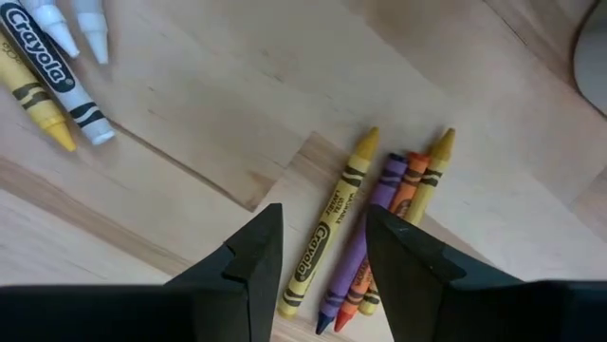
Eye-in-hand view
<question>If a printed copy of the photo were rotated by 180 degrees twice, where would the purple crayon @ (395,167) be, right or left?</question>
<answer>right</answer>
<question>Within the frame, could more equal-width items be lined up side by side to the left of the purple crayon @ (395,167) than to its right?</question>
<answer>yes</answer>
